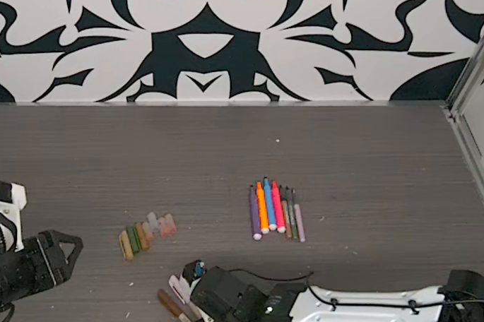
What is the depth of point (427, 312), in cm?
50.0
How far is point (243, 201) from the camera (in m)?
1.06
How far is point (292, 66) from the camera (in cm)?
119.6
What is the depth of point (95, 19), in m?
1.10
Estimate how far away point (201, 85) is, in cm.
123.9
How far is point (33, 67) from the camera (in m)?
1.19
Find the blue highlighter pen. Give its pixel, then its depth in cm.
(272, 225), 101.9 cm
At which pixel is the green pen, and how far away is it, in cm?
(291, 196), 105.9 cm
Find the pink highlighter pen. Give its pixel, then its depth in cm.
(280, 226), 101.8 cm
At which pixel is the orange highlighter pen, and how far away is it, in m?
(262, 222), 1.021 m
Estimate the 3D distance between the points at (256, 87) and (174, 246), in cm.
45.4
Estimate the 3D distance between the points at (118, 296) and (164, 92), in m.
0.51
